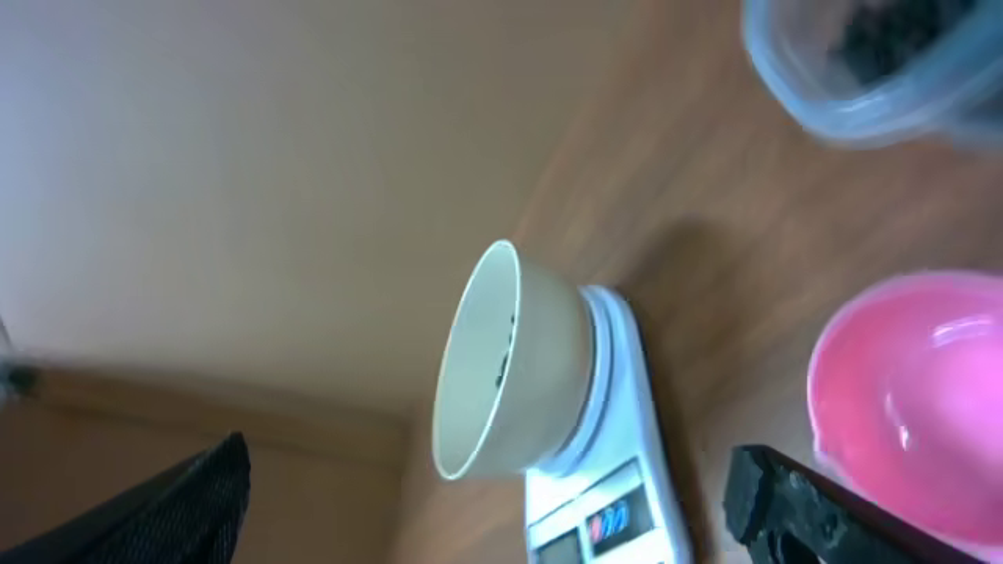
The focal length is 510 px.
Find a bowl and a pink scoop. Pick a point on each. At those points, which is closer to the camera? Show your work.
Bowl: pixel (517, 357), depth ≈ 28.1 cm
Pink scoop: pixel (906, 359), depth ≈ 16.2 cm
Compare the depths: 16.2 < 28.1
Closer to the camera: pink scoop
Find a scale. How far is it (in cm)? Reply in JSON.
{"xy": [604, 516], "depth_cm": 29.9}
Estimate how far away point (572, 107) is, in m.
0.579
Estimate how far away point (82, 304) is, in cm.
86.4
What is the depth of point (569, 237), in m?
0.517
